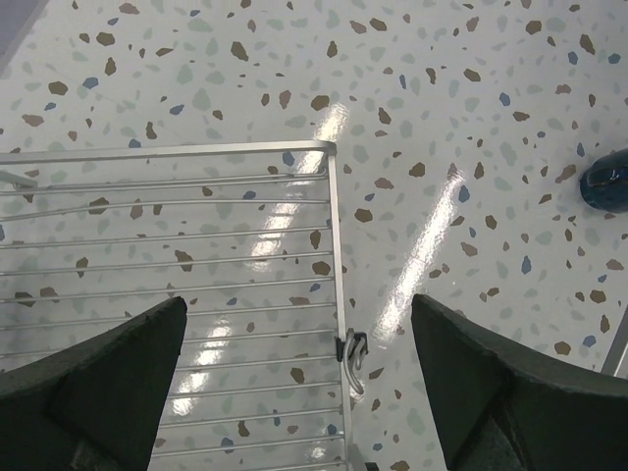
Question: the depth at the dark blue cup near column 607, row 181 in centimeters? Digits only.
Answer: 37.7

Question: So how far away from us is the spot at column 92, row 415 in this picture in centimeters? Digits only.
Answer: 8.5

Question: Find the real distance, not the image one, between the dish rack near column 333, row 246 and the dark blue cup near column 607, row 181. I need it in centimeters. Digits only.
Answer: 28.7

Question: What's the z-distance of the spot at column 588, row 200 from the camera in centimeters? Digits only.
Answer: 41.8

